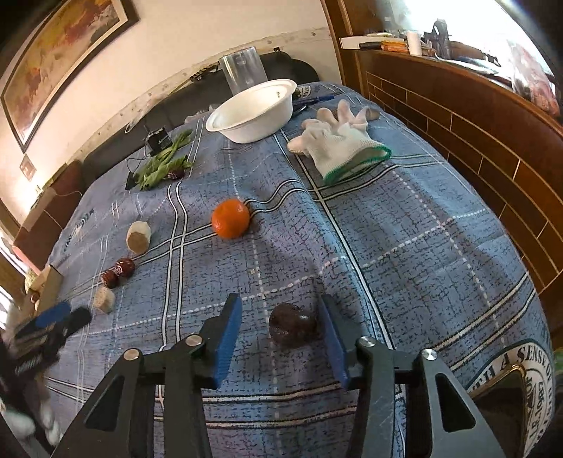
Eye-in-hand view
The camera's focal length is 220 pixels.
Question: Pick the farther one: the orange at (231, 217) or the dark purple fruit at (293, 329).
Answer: the orange

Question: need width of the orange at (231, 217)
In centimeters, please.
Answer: about 3.4 centimeters

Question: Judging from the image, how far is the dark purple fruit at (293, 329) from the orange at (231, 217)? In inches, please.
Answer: about 3.9 inches

